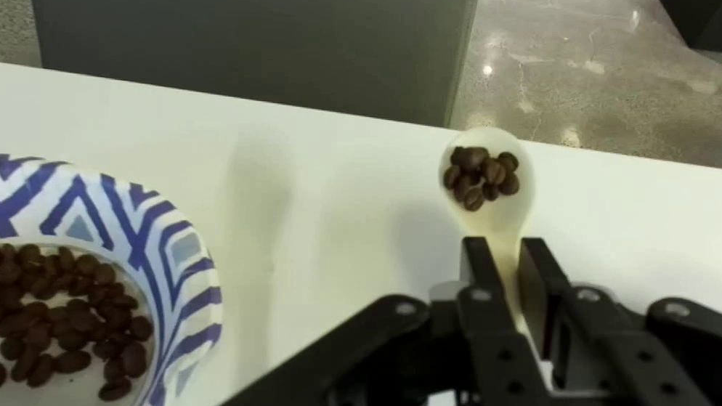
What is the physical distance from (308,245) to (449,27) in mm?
327

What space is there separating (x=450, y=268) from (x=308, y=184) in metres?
0.082

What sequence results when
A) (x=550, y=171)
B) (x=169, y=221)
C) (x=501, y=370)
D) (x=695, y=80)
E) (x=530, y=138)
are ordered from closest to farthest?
(x=501, y=370)
(x=169, y=221)
(x=550, y=171)
(x=530, y=138)
(x=695, y=80)

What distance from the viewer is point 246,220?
0.827ft

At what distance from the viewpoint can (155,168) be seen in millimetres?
264

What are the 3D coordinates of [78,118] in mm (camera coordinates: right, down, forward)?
(-139, -41, 278)

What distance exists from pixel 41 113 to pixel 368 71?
0.313 metres

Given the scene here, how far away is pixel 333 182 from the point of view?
0.896 feet

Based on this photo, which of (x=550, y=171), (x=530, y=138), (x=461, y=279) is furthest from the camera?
(x=530, y=138)

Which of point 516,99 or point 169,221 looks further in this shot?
point 516,99

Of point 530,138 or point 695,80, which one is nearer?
point 530,138

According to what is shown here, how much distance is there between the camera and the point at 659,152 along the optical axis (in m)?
1.530

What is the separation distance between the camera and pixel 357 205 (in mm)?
265

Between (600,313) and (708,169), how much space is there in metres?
0.264

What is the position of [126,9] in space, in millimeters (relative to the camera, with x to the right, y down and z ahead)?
(-212, -177, 512)

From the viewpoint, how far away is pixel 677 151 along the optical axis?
154.1 centimetres

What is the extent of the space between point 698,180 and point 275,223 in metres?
0.252

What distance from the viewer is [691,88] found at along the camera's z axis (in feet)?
5.791

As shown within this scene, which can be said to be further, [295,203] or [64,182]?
[295,203]

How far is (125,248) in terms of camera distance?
8.56 inches

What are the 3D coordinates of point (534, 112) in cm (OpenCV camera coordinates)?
(52.2, -27.0, 156.9)

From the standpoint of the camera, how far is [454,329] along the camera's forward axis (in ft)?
0.390

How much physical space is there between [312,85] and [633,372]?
48.6 centimetres
